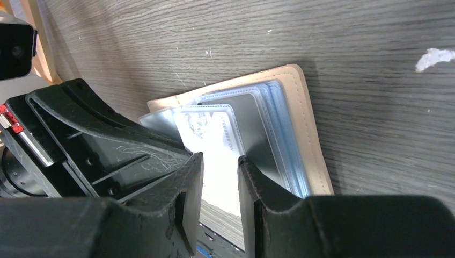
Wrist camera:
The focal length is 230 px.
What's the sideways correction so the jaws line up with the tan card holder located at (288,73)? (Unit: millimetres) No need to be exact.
33 mm right.

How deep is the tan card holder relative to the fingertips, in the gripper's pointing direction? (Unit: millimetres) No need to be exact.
8 mm.

